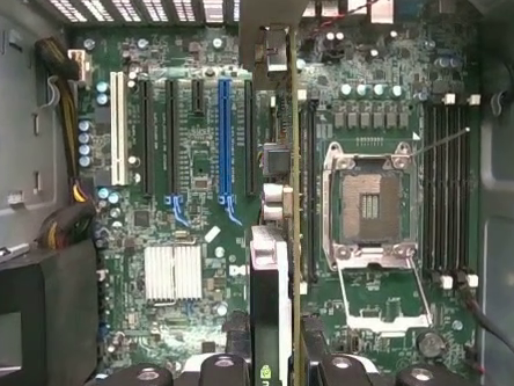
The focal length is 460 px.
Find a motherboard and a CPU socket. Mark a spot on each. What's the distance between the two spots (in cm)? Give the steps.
Motherboard: pixel (178, 128), depth: about 35.8 cm
CPU socket: pixel (369, 223), depth: about 36.5 cm
Difference across the image: about 16.9 cm
Depth difference = 36.5 - 35.8 = 0.7 cm
Straight-line distance = sqrt(difference across the image^2 + depth difference^2) = sqrt(16.9^2 + 0.7^2) = 16.9 cm
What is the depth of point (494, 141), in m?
0.355
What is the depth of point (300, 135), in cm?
36.1
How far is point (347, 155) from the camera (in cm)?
35.9
